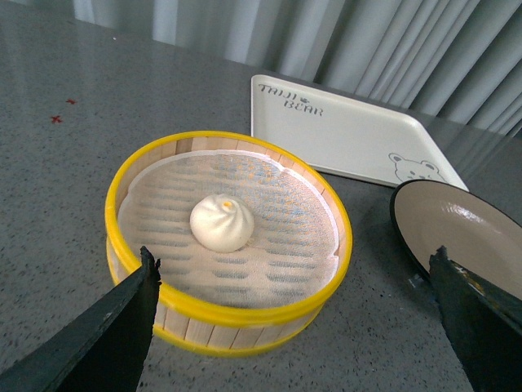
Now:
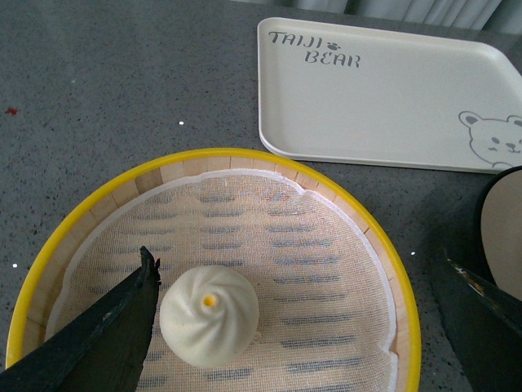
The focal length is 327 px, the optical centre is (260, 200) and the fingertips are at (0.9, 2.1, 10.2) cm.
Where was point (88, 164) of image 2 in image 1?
[128, 142]
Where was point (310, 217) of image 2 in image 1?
[286, 187]
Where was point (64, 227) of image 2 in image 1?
[131, 159]
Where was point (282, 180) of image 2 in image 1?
[269, 161]
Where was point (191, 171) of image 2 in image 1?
[210, 146]
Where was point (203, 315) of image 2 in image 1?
[223, 211]
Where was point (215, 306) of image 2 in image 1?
[231, 207]
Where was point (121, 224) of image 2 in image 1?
[161, 171]
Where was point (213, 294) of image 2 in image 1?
[229, 201]
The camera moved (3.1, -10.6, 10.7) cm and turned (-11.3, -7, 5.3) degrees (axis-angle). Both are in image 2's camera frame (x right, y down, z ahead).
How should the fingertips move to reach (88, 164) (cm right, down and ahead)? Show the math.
Same point in image 1: (128, 142)
Lens distortion: small
Corrected for the turn = (128, 142) rotated by (11.3, 7, -5.3) degrees = (159, 87)
Shift in y = 87 - 164 = -77 px
Pixels from centre = 87 - 200 = -113 px
Depth = (focal length * move down - pixels from centre * move ahead) / shift = (327 * (-10.6) - (-113) * 10.7) / (-77) = (-3466.2 - (-1209.1)) / (-77) = -2257.1 / (-77) = 29.3 cm
Right of the camera = (x - centre x) * depth / focal length = (88 - 260) * 29.3 / 327 = -15.4 cm
Down from the camera = (y - centre y) * depth / focal length = (164 - 200) * 29.3 / 327 = -3.2 cm
Offset = (right, down, depth) - fingertips = (-15.4, -3.2, 29.3) - (0.9, 2.1, 10.2) = (-16.3, -5.3, 19.1) cm
Would closing now pinch that exact spot? no
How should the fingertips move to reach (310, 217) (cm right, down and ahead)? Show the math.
Same point in image 1: (286, 187)
Lens distortion: small
Corrected for the turn = (286, 187) rotated by (11.3, 7, -5.3) degrees = (324, 116)
Shift in y = 116 - 217 = -101 px
Pixels from centre = 116 - 200 = -84 px
Depth = (focal length * move down - pixels from centre * move ahead) / shift = (327 * (-10.6) - (-84) * 10.7) / (-101) = (-3466.2 - (-898.8)) / (-101) = -2567.4 / (-101) = 25.4 cm
Right of the camera = (x - centre x) * depth / focal length = (310 - 260) * 25.4 / 327 = 3.9 cm
Down from the camera = (y - centre y) * depth / focal length = (217 - 200) * 25.4 / 327 = 1.3 cm
Offset = (right, down, depth) - fingertips = (3.9, 1.3, 25.4) - (0.9, 2.1, 10.2) = (3.0, -0.8, 15.2) cm
Would closing now pinch that exact spot? no
